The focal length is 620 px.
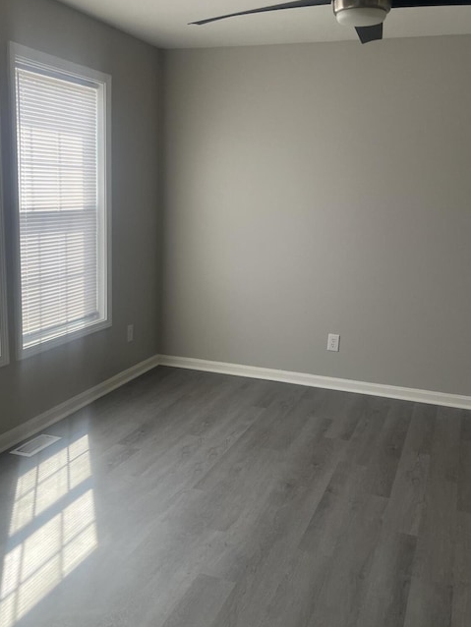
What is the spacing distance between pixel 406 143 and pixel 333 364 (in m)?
1.64

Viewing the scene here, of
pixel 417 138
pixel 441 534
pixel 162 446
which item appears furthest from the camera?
pixel 417 138

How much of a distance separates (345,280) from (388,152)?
0.93m

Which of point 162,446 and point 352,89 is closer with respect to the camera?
point 162,446

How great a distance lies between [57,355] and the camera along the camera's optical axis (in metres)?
3.80

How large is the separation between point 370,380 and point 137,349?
1772 millimetres

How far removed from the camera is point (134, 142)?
4459 mm

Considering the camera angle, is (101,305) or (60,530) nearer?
(60,530)

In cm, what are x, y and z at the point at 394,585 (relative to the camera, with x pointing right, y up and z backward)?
(60, -102, -237)

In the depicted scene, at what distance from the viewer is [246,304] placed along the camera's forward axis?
481 centimetres

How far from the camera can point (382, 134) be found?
427cm

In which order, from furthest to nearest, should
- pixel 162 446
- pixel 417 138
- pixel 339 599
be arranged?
pixel 417 138 > pixel 162 446 > pixel 339 599

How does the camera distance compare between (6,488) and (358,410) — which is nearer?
(6,488)

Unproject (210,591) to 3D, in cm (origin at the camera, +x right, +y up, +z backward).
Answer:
(-9, -101, -228)

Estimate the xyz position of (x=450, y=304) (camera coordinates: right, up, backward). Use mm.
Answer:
(1467, 65, -4279)

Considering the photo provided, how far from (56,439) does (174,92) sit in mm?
2761

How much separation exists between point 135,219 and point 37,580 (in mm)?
2846

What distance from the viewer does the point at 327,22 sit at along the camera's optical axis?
3.72 m

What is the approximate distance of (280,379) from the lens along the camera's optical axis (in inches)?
189

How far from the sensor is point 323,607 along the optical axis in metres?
2.23

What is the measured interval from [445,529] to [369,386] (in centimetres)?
183

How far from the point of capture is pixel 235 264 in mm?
4785

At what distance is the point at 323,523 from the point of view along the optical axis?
9.09ft
